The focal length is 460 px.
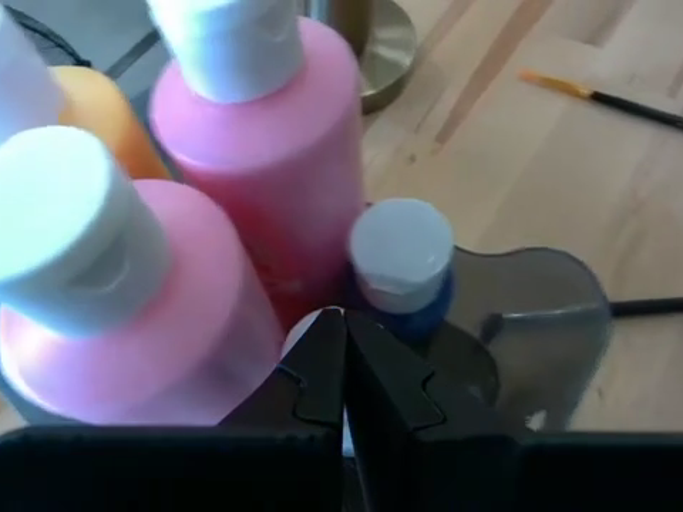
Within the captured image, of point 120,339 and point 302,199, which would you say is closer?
point 120,339

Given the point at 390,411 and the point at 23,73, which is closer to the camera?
the point at 390,411

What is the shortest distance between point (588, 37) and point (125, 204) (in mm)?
319

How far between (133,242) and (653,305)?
8.73 inches

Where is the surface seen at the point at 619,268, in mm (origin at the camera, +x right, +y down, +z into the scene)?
(128, 6, 224)

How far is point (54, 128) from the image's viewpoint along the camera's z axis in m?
0.069

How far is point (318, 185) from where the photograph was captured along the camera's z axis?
11.1 centimetres

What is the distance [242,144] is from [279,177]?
0.011m

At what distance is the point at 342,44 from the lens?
109mm

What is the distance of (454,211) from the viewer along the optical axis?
245 millimetres

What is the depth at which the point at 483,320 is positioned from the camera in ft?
0.692

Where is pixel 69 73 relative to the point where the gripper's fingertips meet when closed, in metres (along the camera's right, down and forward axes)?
(-0.070, -0.067, 0.001)

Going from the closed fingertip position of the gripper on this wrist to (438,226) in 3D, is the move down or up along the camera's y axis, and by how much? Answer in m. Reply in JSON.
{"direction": "up", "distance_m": 0.028}

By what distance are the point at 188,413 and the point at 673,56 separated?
1.075ft

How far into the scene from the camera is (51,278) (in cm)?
6.0

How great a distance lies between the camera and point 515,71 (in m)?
0.288

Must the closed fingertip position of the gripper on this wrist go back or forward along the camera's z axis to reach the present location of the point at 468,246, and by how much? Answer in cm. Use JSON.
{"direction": "forward", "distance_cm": 12.5}

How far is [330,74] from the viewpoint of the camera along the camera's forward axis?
0.340 ft

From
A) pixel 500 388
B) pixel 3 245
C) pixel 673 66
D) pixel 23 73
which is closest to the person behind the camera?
pixel 3 245

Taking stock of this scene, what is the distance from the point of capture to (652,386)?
0.651 feet

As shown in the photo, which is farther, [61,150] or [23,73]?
[23,73]

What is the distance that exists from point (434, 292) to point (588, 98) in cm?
21.1

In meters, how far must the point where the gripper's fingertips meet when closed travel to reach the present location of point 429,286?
0.027

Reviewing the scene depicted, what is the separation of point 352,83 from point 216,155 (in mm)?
35

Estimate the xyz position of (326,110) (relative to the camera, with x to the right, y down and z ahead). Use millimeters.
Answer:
(-3, -32, 101)

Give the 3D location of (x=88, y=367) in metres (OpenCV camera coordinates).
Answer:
(-0.043, 0.019, 0.074)

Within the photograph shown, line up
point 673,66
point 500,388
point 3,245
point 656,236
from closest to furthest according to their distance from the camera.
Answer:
point 3,245 < point 500,388 < point 656,236 < point 673,66
